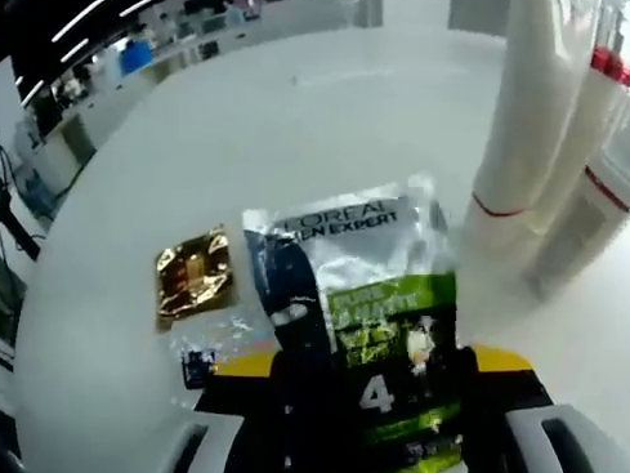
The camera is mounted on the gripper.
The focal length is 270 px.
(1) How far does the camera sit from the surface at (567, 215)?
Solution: 8.0 cm
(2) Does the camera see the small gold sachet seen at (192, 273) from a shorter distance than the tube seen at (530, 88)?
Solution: no
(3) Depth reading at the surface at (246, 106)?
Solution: 34.1 cm
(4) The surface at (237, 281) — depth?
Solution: 16.1 cm
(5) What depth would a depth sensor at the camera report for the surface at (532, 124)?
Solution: 7.7 cm
